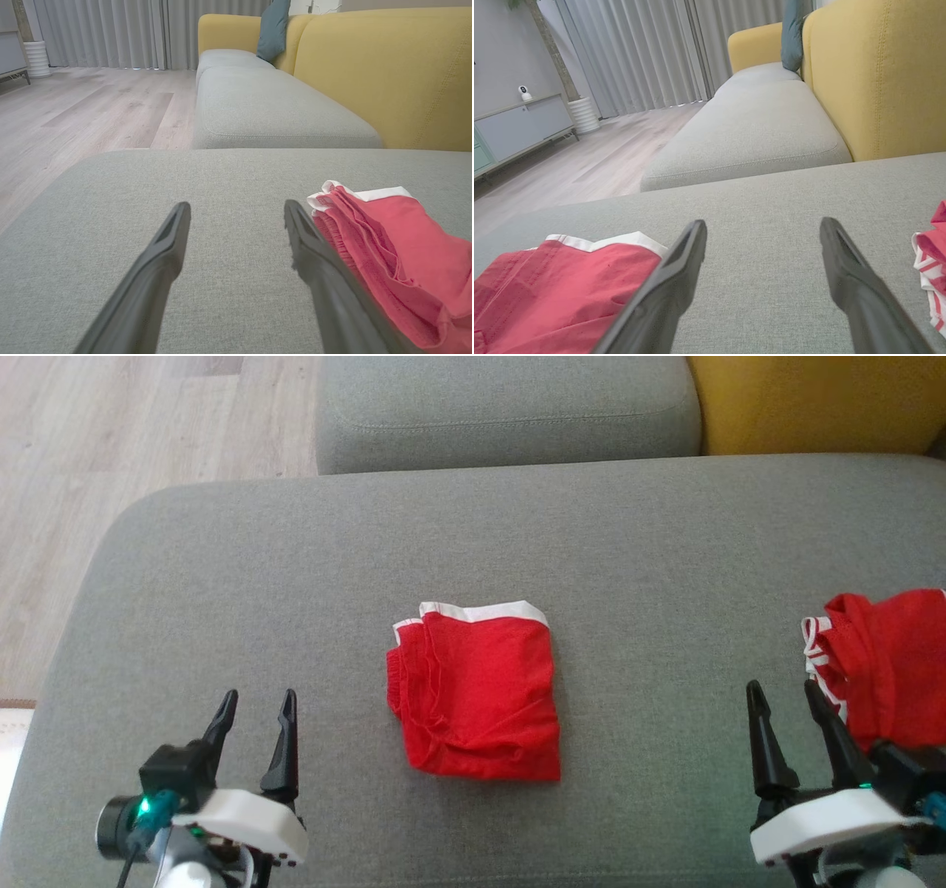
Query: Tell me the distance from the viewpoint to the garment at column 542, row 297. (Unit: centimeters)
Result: approximately 28.1 centimetres
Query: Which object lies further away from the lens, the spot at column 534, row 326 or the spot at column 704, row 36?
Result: the spot at column 704, row 36
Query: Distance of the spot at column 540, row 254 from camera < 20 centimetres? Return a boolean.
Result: false
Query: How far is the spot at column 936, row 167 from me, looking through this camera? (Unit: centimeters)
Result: approximately 37.7 centimetres
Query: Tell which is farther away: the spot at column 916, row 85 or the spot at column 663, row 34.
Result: the spot at column 663, row 34
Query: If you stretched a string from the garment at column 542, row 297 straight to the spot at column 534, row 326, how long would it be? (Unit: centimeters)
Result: approximately 4.0 centimetres
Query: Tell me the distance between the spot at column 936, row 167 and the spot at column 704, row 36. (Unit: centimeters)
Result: approximately 372.4 centimetres
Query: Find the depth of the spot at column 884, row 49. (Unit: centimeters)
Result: approximately 49.1 centimetres
